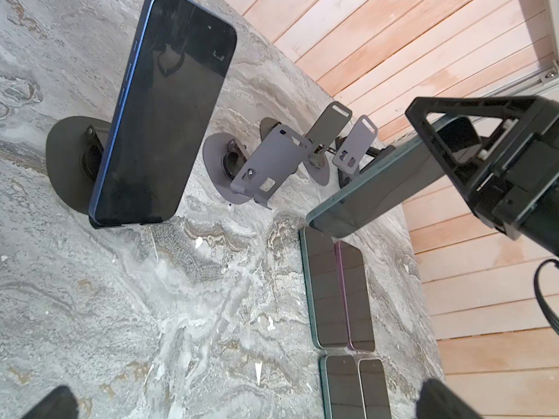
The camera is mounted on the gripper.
Please estimate the real-world length of the phone at (x=182, y=51), taking its longest visible dimension. [cm] Just the number.
Answer:
14.1
